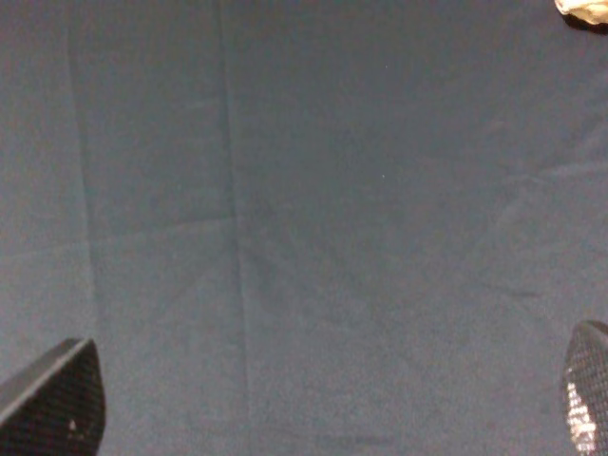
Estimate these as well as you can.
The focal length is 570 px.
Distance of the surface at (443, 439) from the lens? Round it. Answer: 31 centimeters.
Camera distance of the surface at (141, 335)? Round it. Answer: 35 centimeters.
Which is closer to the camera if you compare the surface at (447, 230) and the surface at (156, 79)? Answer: The surface at (447, 230).
